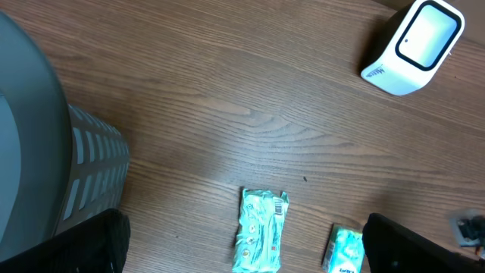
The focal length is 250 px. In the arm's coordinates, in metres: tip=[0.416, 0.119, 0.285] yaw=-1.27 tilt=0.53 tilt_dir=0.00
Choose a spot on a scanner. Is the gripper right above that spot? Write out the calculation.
Scanner: at (413, 42)
Where the gripper would land: (211, 167)
Error right in the picture ~ 0.290 m
Error up in the picture ~ 0.189 m
Picture right, in the arm's axes = (cos(yaw), sin(yaw)) = (cos(-1.27), sin(-1.27)) = (0.296, -0.955)
Picture up, in the arm's axes = (-sin(yaw), cos(yaw)) = (0.955, 0.296)
Move = error right * picture right + error up * picture up = 0.290 * (0.296, -0.955) + 0.189 * (0.955, 0.296) = (0.266, -0.221) m
Goal = tip + move = (0.416, 0.119) + (0.266, -0.221) = (0.682, -0.102) m
Length of the move = sqrt(0.266**2 + (-0.221)**2) = 0.346 m
Lined up (within 0.02 m)? 0.346 >= 0.02, so no
